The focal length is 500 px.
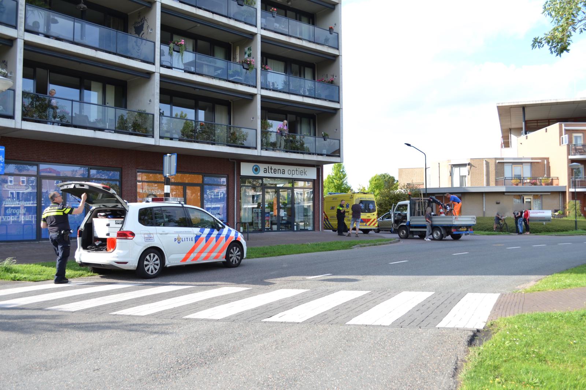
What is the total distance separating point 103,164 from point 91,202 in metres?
9.77

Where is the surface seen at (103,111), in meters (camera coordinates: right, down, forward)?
(-7.37, -3.25, 19.44)

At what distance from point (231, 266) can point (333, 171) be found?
221ft

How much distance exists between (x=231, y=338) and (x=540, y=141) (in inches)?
2280

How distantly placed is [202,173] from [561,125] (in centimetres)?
4260

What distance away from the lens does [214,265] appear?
1377cm

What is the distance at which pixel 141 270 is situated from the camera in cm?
1091

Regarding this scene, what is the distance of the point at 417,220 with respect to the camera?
26031 millimetres

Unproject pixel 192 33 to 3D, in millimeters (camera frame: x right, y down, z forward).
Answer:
(-4895, -7872, 24391)

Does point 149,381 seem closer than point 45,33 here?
Yes

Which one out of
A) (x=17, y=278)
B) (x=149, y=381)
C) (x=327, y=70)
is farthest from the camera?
(x=327, y=70)

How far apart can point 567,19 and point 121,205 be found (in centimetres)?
966

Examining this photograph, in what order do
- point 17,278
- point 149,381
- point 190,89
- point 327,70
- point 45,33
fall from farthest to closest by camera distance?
point 327,70
point 190,89
point 45,33
point 17,278
point 149,381

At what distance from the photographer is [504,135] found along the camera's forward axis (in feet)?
235

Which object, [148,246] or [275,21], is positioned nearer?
[148,246]

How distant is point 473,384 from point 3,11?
18.9 metres

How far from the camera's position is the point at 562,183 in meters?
50.7

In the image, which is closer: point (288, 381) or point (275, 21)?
point (288, 381)

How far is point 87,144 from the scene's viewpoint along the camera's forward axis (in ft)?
66.0

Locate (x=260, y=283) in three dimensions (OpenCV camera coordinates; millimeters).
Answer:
(-658, 1803, 10172)

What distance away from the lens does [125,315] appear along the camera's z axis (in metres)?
7.03

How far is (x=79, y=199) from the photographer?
452 inches

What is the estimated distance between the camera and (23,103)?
57.1ft
